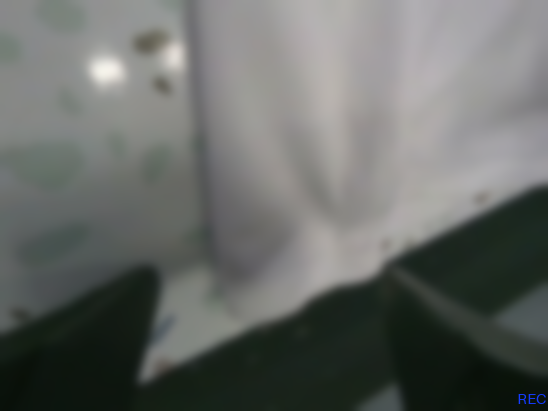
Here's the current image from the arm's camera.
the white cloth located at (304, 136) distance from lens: 15.8 centimeters
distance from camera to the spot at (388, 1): 14.9 centimeters
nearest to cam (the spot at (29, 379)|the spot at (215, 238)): the spot at (29, 379)
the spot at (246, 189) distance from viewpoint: 15.6 centimeters
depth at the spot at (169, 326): 16.8 centimeters
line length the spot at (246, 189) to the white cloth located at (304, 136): 3.0 centimeters
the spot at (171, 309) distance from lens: 16.5 centimeters
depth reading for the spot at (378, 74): 16.3 centimeters
